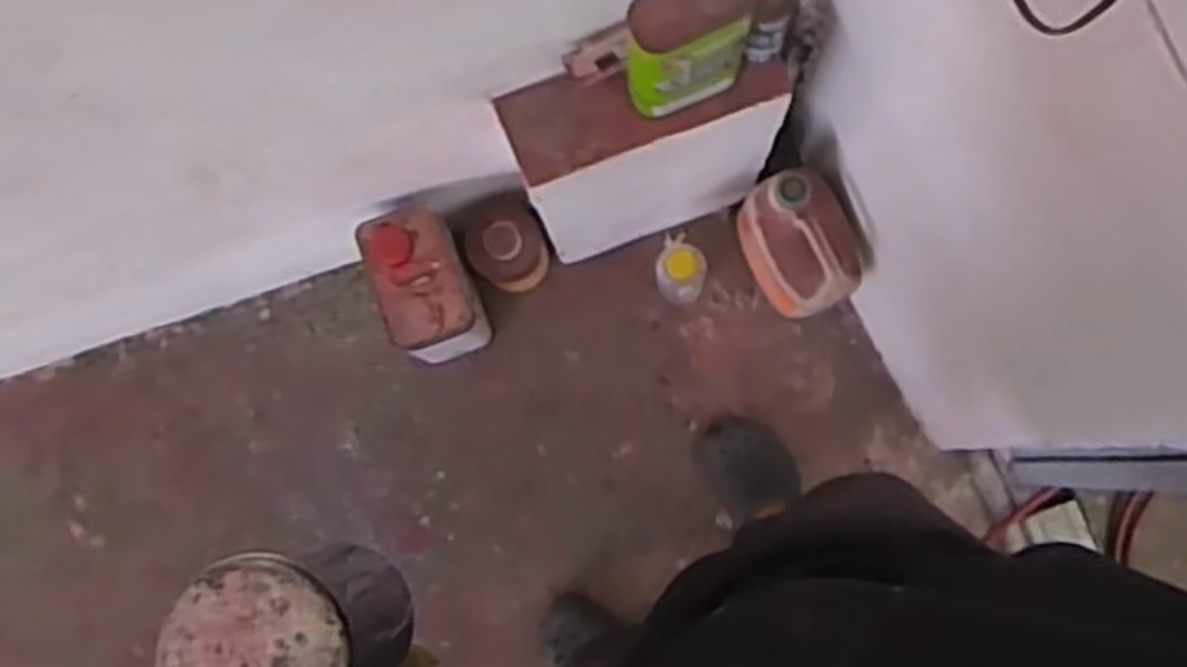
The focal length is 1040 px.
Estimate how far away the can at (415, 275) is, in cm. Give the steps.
Opposite edges: (394, 210), (452, 359)
True span ~ 21.6 cm
Span in pixels = sqrt((452 - 394)**2 + (359 - 210)**2) = 160 px
Depth = focal length * true span / span in pixels = 1040 * 21.6 / 160 = 140.4 cm
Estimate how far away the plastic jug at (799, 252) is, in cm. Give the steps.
Opposite edges: (766, 179), (830, 307)
True span ~ 19.0 cm
Span in pixels = sqrt((830 - 766)**2 + (307 - 179)**2) = 143 px
Depth = focal length * true span / span in pixels = 1040 * 19.0 / 143 = 138.2 cm
